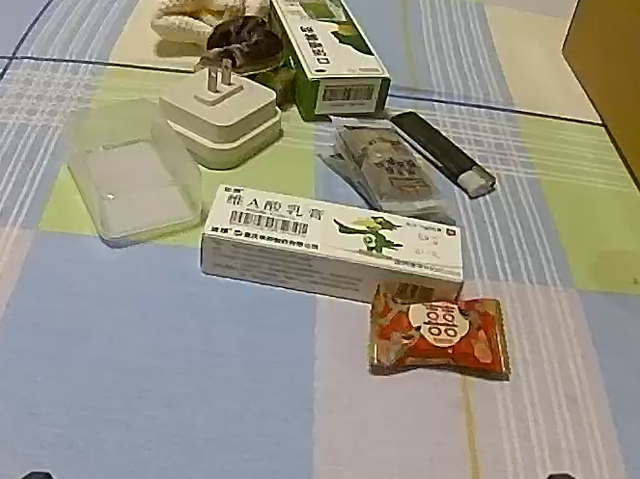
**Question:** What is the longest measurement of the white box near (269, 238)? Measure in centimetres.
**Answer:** 12.4

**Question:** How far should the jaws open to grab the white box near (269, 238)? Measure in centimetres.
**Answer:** 4.5

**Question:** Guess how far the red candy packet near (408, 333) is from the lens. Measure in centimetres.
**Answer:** 32.4

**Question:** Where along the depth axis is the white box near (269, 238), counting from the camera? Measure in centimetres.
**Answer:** 33.7

